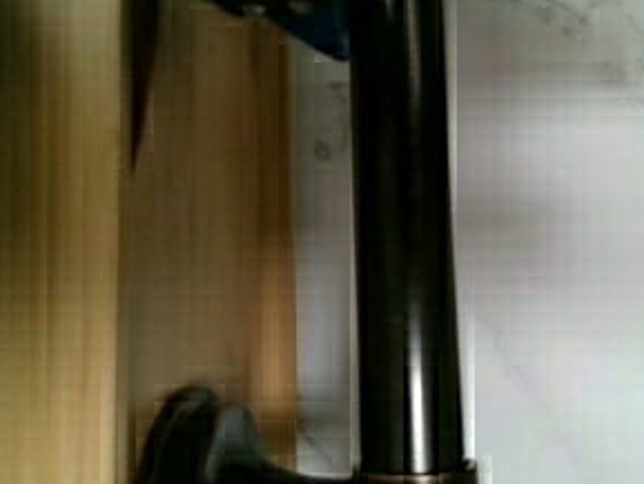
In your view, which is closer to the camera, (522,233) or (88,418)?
(88,418)

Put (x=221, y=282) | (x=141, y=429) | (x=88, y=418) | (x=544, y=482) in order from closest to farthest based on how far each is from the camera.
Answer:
(x=88, y=418), (x=141, y=429), (x=221, y=282), (x=544, y=482)

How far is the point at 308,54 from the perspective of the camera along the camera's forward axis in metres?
0.24

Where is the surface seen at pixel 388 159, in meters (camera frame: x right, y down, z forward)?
(0.014, -0.017, 0.140)

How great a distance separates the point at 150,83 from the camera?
133mm

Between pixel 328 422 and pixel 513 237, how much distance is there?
0.282 feet

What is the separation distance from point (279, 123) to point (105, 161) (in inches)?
4.91

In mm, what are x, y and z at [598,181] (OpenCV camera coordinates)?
(91, -20, 219)

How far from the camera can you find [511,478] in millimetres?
215

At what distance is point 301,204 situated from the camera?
0.772ft

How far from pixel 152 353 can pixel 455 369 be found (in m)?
0.06

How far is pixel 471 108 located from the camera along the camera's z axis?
23.1 centimetres

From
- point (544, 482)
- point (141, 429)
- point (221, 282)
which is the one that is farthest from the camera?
point (544, 482)

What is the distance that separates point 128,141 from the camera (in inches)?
4.31

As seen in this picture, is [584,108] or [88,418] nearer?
[88,418]

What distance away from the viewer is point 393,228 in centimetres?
13.9

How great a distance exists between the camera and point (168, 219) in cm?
14.0

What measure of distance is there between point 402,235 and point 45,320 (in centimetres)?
6.7

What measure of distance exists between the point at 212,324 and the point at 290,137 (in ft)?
0.31

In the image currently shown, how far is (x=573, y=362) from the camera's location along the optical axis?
0.21 metres

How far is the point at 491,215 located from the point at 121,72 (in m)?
0.15

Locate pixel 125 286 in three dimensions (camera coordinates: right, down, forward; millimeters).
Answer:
(-29, 7, 105)
